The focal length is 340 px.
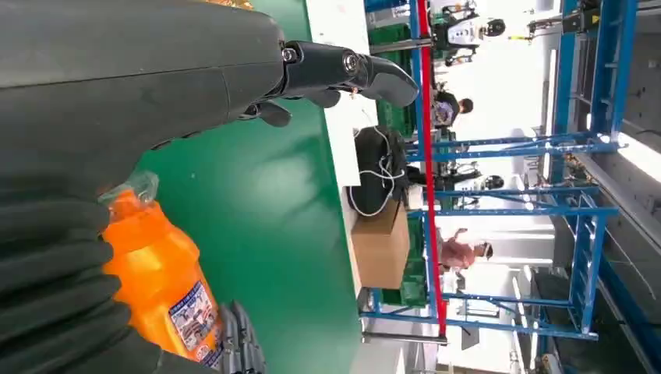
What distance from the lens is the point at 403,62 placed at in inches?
98.75

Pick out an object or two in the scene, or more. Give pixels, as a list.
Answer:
- orange bottle (160, 289)
